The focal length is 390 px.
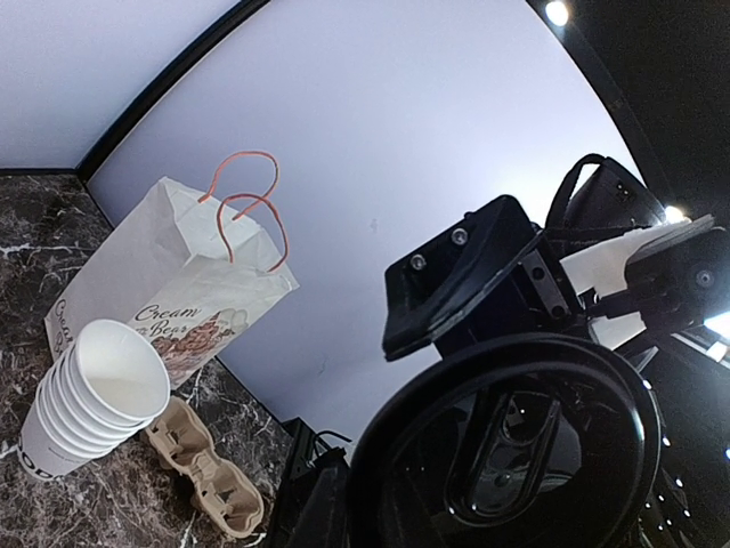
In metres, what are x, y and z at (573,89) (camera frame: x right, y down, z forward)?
(0.447, -0.381, 0.656)

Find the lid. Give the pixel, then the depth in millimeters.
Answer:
(502, 456), 97 millimeters

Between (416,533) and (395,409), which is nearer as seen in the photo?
(416,533)

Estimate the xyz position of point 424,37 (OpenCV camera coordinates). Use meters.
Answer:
(0.134, -0.458, 0.649)

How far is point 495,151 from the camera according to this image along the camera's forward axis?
69.4 centimetres

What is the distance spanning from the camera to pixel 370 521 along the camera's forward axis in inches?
3.18

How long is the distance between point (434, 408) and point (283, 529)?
1.903 feet

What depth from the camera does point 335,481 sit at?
0.269 ft

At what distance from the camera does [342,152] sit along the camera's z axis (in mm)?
703

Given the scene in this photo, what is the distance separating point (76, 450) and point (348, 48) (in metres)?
0.742

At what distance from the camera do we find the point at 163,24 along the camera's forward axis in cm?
52.7

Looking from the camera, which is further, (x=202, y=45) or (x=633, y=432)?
(x=202, y=45)

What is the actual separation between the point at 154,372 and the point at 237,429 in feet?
1.252

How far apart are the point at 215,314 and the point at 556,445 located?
1.354 feet

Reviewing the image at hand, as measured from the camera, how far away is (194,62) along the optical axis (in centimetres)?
66.0

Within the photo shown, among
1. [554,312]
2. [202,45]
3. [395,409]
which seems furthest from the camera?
[202,45]

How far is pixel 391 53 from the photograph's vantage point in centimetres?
65.9

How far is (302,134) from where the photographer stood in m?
0.697
